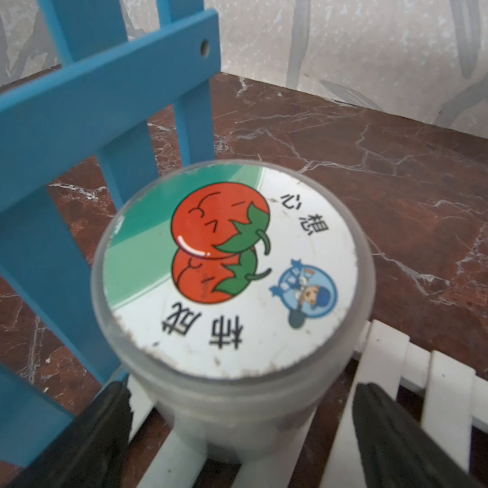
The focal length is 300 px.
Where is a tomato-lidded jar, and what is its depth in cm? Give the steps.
Location: (234, 270)
Endpoints: (135, 377), (348, 211)
Apparent span = √((348 − 135)² + (377 − 211)²) = 270 px
Physical span ≈ 7.7 cm
Distance from the camera = focal length × physical span / apparent span = 300 × 7.7 / 270 = 8.6 cm
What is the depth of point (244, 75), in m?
0.477
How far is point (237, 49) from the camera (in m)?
0.460
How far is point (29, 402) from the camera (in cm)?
10.7
